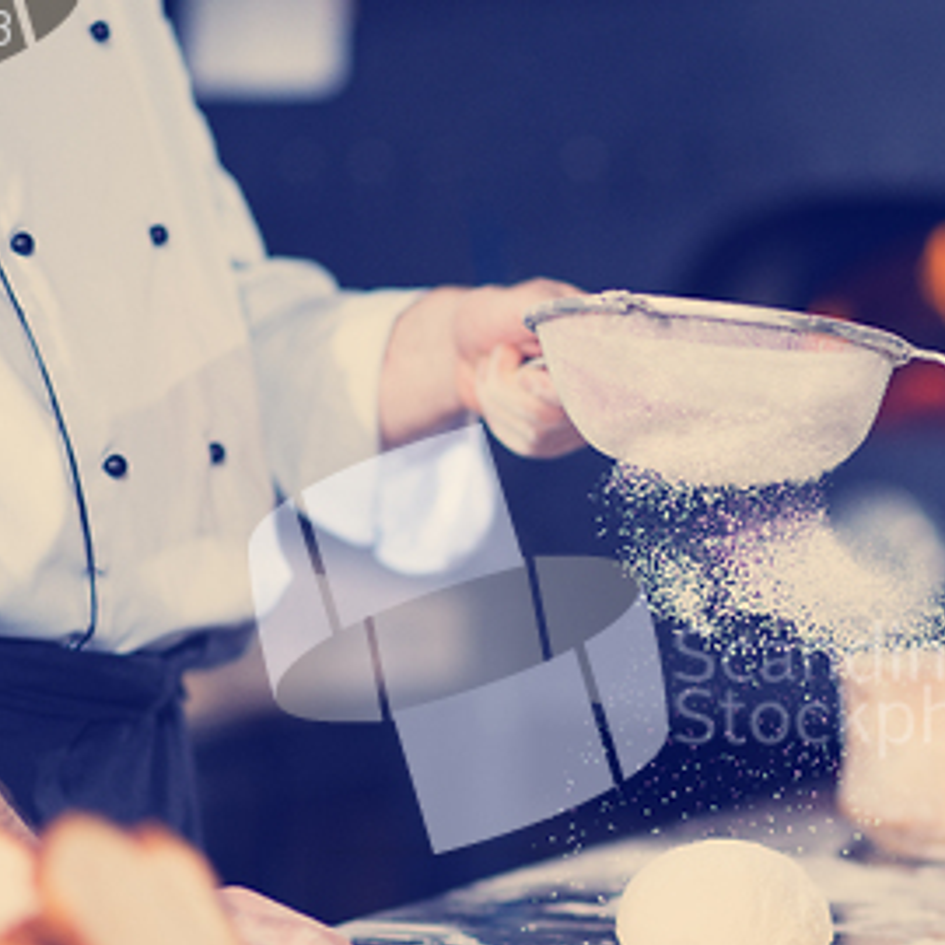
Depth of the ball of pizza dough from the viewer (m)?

1.29 m.

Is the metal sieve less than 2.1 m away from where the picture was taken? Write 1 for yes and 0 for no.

1

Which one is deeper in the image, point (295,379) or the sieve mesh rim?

Point (295,379).

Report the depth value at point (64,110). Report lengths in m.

1.57 m.

